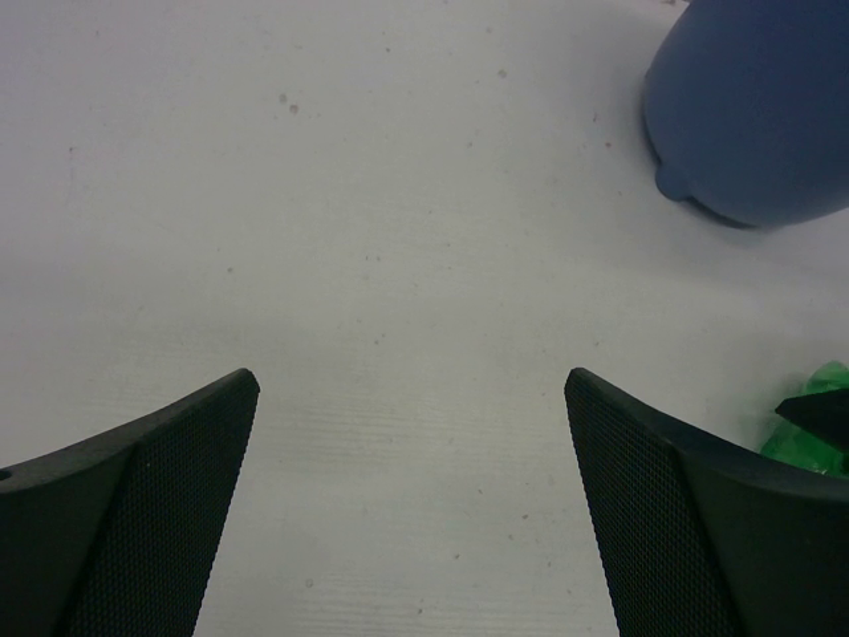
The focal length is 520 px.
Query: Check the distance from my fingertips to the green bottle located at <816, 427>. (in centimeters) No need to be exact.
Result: 32
